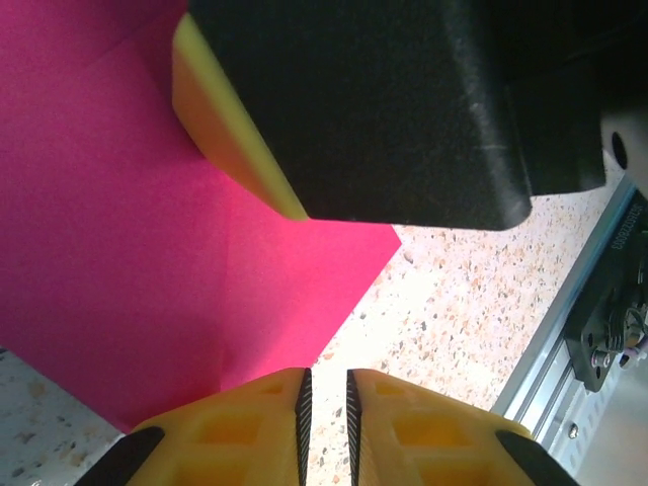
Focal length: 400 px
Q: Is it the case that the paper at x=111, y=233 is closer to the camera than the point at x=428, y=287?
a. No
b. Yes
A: b.
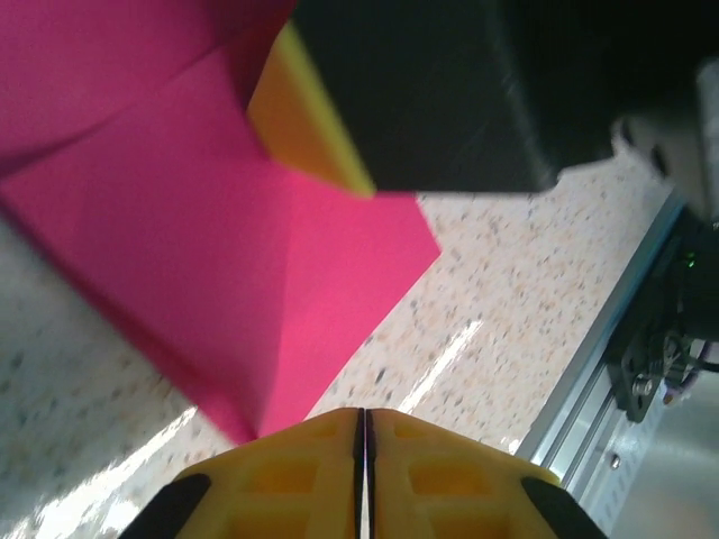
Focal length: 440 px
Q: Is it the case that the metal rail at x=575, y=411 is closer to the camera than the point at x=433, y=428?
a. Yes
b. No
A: b.
